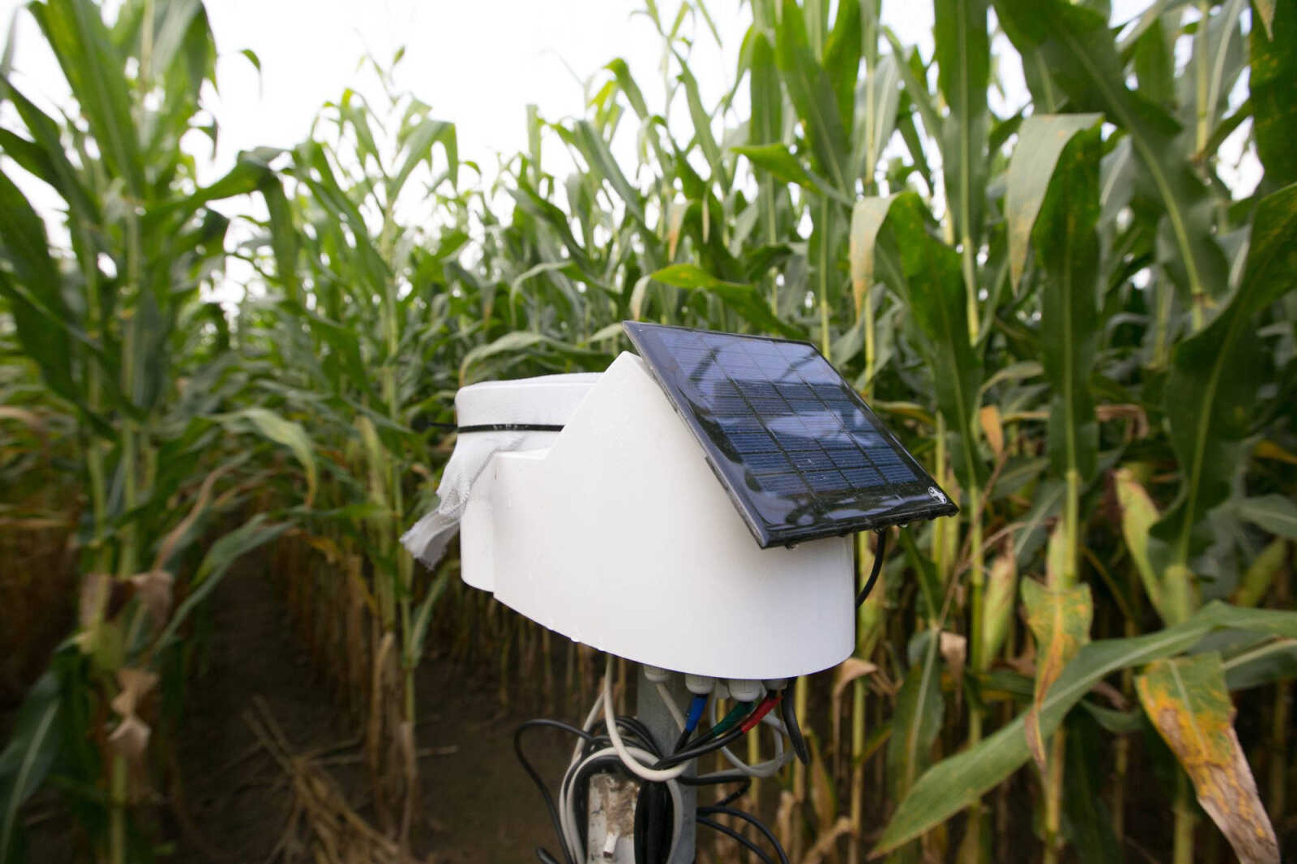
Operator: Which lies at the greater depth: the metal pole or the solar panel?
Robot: metal pole
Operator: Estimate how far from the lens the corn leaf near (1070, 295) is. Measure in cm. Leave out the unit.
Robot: 74.4
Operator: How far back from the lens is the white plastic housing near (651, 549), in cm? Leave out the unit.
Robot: 41.8
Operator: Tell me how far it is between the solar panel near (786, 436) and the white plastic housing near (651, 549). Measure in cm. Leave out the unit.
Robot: 11.2
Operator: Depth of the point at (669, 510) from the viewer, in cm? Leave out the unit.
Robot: 41.6
